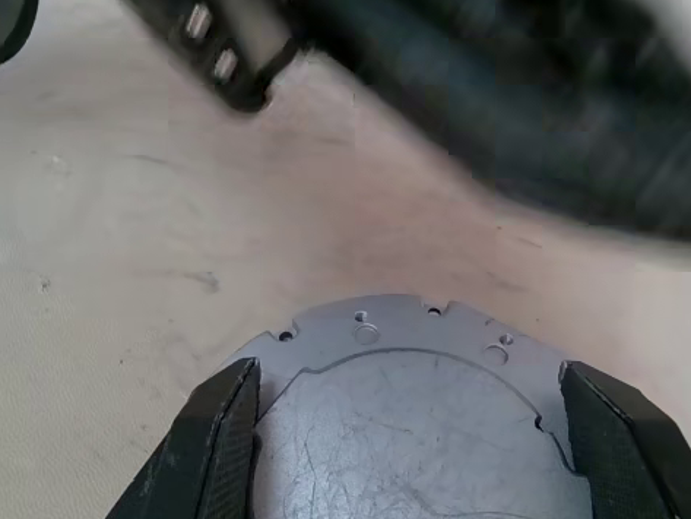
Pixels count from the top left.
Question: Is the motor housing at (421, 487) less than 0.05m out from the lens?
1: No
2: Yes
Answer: 1: No

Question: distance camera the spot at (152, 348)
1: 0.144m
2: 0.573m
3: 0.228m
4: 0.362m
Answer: 1: 0.144m

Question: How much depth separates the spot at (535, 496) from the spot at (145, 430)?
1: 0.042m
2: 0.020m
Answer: 1: 0.042m

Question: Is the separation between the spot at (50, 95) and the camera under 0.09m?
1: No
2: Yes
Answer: 1: No

